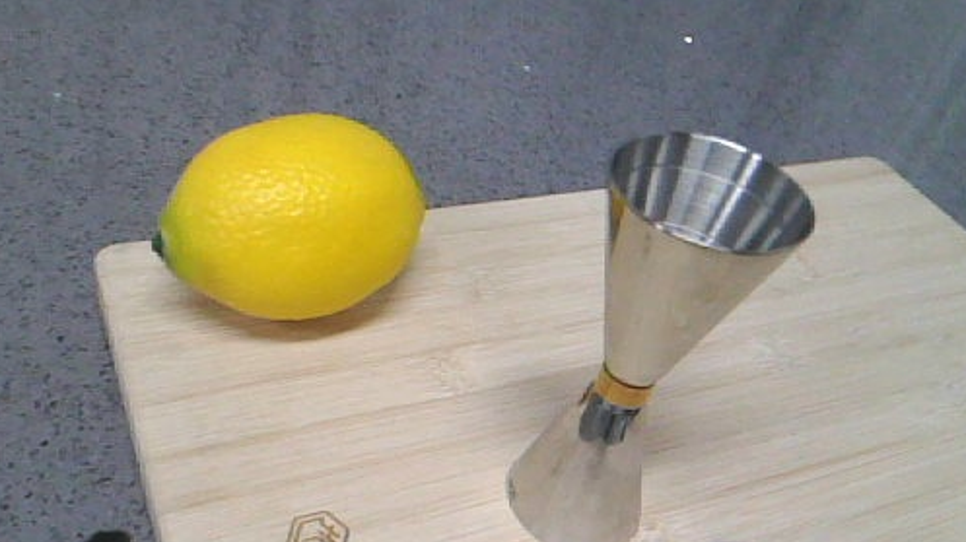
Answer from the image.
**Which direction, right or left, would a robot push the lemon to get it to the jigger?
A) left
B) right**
B

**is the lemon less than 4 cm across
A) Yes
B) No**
B

